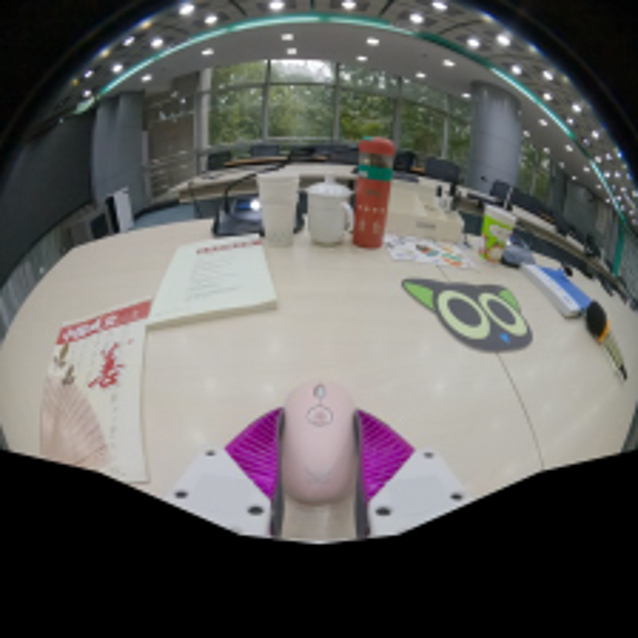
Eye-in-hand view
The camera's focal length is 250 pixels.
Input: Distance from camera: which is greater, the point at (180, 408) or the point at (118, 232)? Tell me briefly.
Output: It would be the point at (118, 232).
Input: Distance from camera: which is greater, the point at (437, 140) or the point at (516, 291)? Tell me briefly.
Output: It would be the point at (437, 140).
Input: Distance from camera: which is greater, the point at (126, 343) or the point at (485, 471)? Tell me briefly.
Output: It would be the point at (126, 343).
